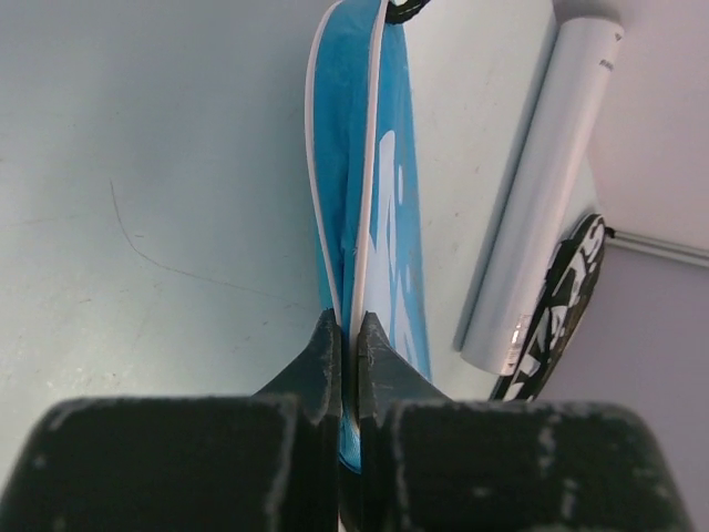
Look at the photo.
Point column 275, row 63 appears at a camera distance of 23.8 centimeters.
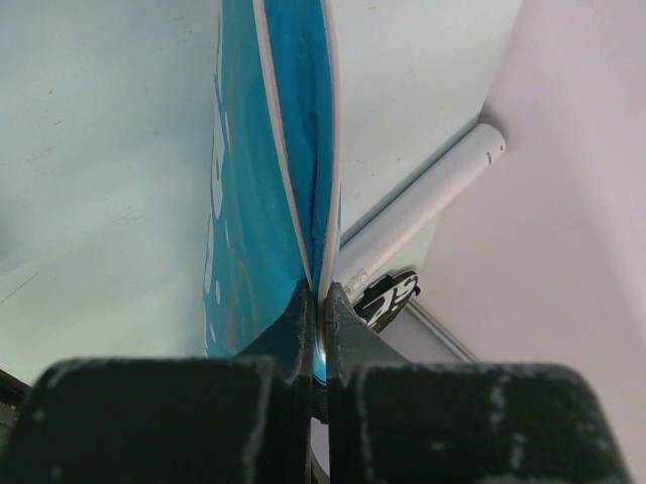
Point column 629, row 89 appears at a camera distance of 48.7 centimeters.
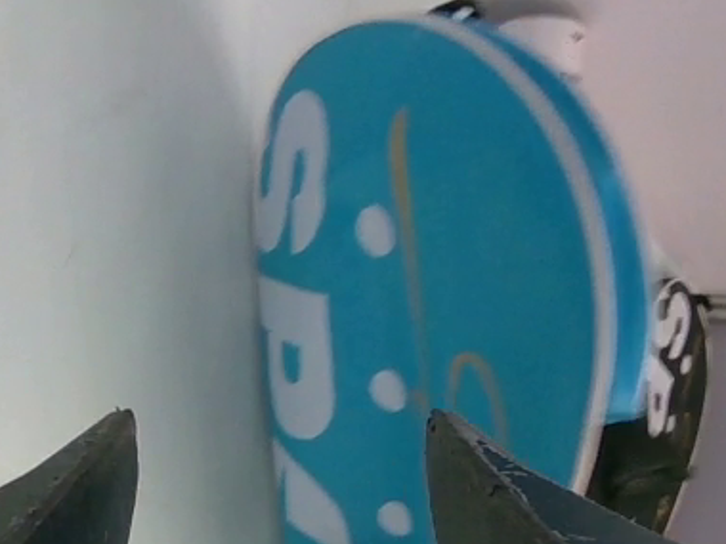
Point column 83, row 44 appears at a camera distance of 34.2 centimeters.
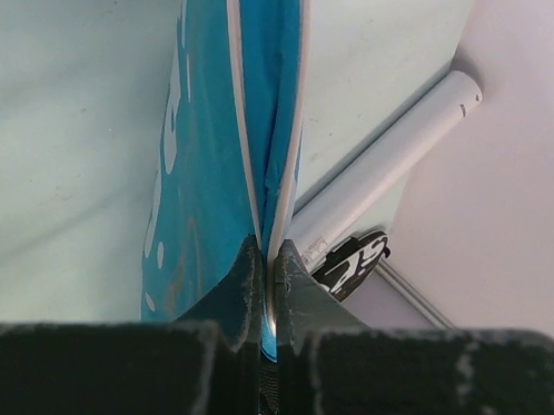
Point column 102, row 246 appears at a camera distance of 40.4 centimeters.
